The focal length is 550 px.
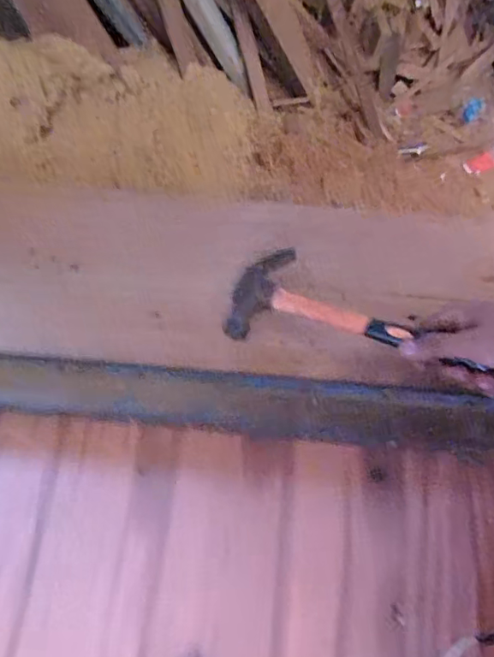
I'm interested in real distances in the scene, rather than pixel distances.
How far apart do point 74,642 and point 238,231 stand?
425 millimetres

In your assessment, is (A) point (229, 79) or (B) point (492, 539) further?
(A) point (229, 79)

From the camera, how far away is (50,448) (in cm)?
50.8

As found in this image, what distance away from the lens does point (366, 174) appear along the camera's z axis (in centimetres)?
172.2

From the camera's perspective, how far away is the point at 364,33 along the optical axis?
201.1cm

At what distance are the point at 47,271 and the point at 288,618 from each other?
1.382 feet

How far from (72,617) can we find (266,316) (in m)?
0.32

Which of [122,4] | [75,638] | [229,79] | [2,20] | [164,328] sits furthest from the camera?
[229,79]

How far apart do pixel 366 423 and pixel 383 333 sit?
86mm

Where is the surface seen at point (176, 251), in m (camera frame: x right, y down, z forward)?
(-0.077, -0.084, 0.602)

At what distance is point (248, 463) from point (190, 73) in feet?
4.54

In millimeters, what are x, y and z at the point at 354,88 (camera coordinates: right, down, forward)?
(395, -885, 2027)

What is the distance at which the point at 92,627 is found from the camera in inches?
17.82

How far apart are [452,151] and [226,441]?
5.640ft

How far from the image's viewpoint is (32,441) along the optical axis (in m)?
0.51

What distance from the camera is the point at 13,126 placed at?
2.885 feet

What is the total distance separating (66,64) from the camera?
1070 mm

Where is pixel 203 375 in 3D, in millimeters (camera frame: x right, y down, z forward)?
(-43, 46, 538)

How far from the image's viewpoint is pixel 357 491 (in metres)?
0.50

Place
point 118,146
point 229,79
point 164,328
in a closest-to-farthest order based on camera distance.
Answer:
point 164,328, point 118,146, point 229,79

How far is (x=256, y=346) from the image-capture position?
558 millimetres

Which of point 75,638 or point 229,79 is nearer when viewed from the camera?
point 75,638

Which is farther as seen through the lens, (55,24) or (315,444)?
(55,24)
